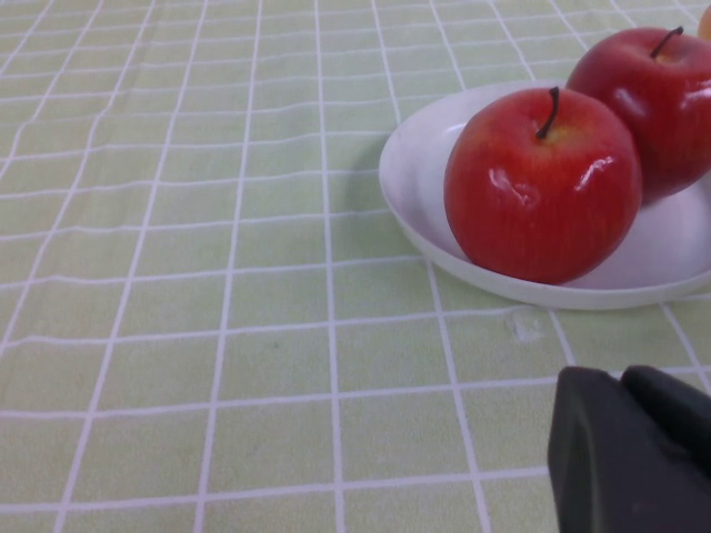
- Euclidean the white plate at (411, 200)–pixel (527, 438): 150 millimetres
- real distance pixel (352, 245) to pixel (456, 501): 146 millimetres
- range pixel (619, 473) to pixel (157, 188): 351 millimetres
